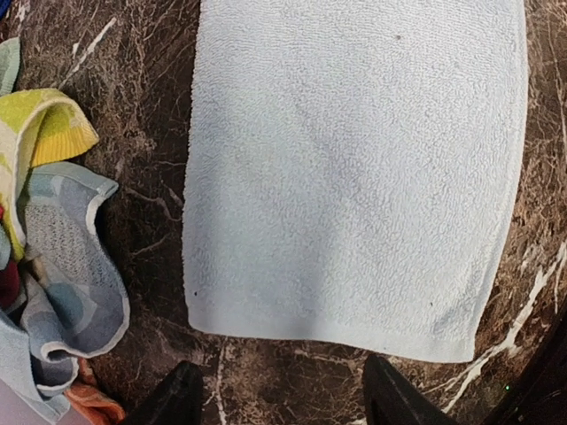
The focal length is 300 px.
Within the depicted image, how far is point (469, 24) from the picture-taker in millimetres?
108

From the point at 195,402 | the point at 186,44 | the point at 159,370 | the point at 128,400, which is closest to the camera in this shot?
the point at 195,402

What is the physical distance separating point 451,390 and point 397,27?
0.22m

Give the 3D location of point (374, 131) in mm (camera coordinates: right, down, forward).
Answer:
(46, -39, 135)

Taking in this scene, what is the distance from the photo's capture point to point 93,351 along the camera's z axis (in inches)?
6.71

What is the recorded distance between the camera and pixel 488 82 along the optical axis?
0.11m

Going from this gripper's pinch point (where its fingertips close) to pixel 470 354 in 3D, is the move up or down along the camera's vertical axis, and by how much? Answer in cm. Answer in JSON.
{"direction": "down", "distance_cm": 2.8}

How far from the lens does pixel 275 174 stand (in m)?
0.15

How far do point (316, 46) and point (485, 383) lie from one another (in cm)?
23.3

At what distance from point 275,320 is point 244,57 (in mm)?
142

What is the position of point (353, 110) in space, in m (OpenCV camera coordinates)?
(0.037, -0.048, 0.134)

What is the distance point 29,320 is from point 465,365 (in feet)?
0.97

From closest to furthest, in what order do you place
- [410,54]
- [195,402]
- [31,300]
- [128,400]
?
[195,402]
[410,54]
[31,300]
[128,400]

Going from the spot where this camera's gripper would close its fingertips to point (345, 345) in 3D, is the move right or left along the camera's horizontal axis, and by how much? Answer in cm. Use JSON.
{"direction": "right", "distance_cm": 3.9}

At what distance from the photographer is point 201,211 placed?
162 millimetres

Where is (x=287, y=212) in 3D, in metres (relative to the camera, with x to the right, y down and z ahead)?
(0.006, 0.000, 0.151)

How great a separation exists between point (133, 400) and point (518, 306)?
0.33 meters

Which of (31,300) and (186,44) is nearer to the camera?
(186,44)

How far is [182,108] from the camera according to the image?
0.505 feet

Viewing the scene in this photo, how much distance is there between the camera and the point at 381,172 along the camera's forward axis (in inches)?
5.44

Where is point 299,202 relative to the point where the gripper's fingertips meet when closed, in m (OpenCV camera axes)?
(0.009, -0.059, 0.057)

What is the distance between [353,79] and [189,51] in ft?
0.29

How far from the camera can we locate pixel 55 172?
16.5 centimetres

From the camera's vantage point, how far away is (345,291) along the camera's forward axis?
15.5 centimetres

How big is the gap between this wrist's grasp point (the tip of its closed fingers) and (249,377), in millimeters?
116

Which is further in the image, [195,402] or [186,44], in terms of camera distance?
[186,44]
